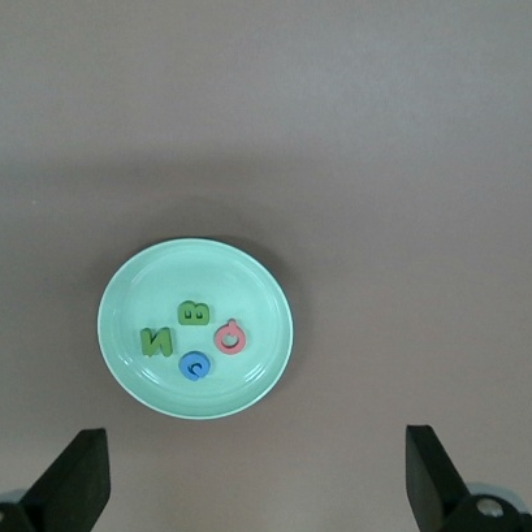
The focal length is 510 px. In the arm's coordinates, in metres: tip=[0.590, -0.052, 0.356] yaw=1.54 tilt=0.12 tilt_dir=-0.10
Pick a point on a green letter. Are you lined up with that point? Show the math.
Green letter: at (152, 341)
Where the gripper would land: (278, 228)
Error right in the picture ≈ -0.135 m
Error up in the picture ≈ -0.119 m
Picture right, in the arm's axes = (cos(yaw), sin(yaw)) = (cos(1.54), sin(1.54)) = (0.031, 1.000)
Picture up, in the arm's axes = (-sin(yaw), cos(yaw)) = (-1.000, 0.031)
Move = error right × picture right + error up × picture up = -0.135 × (0.031, 1.000) + (-0.119) × (-1.000, 0.031) = (0.115, -0.139) m
Goal = tip + move = (0.590, -0.052) + (0.115, -0.139) = (0.705, -0.191) m
Length of the move = √(0.115² + (-0.139)²) = 0.180 m
Lined up (within 0.02 m)? 0.180 ≥ 0.02, so no
